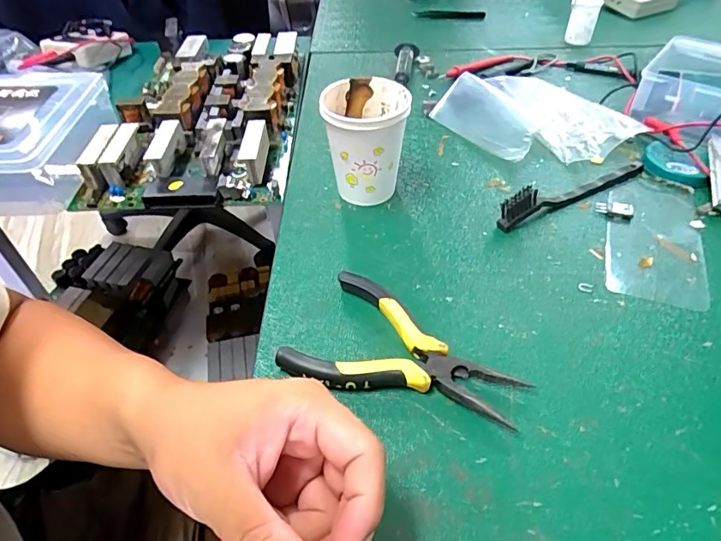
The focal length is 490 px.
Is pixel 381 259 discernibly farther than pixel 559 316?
Yes

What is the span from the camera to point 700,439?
27.9 cm

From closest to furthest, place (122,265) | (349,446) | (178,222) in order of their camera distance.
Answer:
(349,446)
(122,265)
(178,222)

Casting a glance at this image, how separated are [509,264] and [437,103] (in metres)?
0.252

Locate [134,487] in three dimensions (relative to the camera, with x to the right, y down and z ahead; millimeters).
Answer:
(-206, 197, 441)

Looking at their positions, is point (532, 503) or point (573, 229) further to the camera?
point (573, 229)

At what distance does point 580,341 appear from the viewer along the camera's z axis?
1.074ft

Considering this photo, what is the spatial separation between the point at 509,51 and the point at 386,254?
415mm

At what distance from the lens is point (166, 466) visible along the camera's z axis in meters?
0.214

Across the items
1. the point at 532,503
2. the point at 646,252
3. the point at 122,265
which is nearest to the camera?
the point at 532,503

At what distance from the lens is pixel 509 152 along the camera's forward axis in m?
0.477

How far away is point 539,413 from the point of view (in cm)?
29.4

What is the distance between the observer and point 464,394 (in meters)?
0.292

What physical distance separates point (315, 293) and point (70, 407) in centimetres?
17.1

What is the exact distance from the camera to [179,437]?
0.719ft

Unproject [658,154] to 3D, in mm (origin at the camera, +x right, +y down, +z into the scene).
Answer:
(284, -111, 463)

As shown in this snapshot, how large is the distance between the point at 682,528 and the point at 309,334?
0.239 metres

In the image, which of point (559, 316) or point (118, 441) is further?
point (559, 316)

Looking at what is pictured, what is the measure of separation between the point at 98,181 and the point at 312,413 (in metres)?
0.353

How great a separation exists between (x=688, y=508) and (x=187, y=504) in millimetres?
250

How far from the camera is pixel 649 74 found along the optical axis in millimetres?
488

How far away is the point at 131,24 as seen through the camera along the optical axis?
75.0 cm

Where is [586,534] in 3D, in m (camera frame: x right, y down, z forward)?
(0.115, 0.135, 0.247)
